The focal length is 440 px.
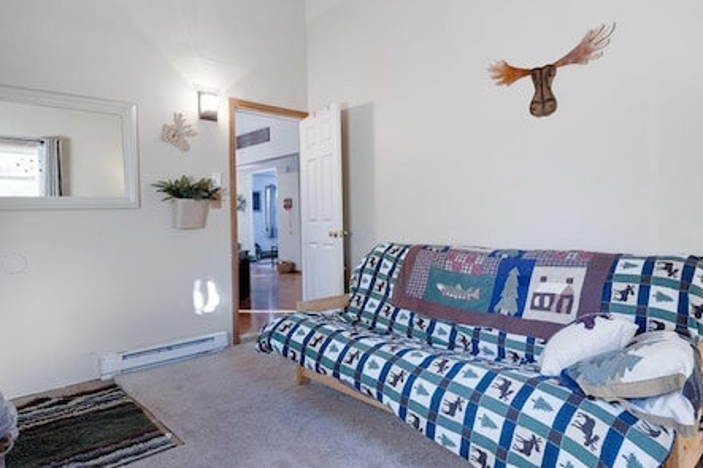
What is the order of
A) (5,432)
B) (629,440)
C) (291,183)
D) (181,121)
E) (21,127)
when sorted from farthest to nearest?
1. (291,183)
2. (181,121)
3. (21,127)
4. (5,432)
5. (629,440)

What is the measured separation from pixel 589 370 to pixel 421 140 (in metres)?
2.13

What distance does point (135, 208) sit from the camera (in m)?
3.12

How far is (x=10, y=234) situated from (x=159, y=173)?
0.94m

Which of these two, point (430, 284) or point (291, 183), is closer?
point (430, 284)

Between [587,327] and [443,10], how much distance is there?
2.34m

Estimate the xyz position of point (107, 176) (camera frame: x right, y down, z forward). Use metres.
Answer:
(-1.64, -0.38, 3.03)

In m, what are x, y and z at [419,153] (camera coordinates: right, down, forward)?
(0.51, -0.59, 3.20)

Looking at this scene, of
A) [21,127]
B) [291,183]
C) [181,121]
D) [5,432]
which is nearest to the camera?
[5,432]

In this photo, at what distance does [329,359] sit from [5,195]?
6.99 feet

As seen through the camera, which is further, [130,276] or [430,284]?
[130,276]

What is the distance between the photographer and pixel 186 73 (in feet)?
11.0

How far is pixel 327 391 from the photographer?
2589 mm

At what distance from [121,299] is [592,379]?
2902 millimetres

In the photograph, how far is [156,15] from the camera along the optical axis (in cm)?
319

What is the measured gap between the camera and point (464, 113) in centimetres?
290

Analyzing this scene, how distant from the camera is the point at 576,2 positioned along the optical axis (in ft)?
7.66

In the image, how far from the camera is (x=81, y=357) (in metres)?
2.93

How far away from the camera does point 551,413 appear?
137 cm

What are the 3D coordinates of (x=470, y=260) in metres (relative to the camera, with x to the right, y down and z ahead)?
(0.67, 0.15, 2.43)

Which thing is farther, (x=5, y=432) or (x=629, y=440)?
(x=5, y=432)

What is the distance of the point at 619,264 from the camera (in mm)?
1970

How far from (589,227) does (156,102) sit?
2.97m
